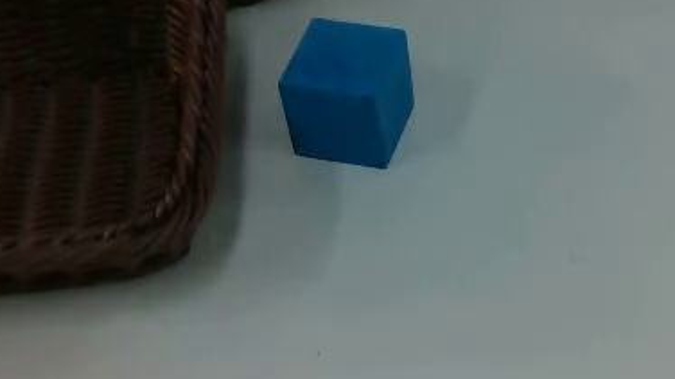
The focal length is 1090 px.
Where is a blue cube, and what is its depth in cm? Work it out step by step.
Location: (347, 94)
Endpoints: (338, 161), (354, 22)
Span in pixels = sqrt((354 - 338)^2 + (161 - 22)^2) = 140 px
Physical span: about 6.8 cm
Distance from the camera = focal length * physical span / span in pixels = 1090 * 6.8 / 140 = 52.9 cm
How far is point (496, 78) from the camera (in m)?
0.576
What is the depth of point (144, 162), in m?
0.533
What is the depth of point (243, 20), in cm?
62.0
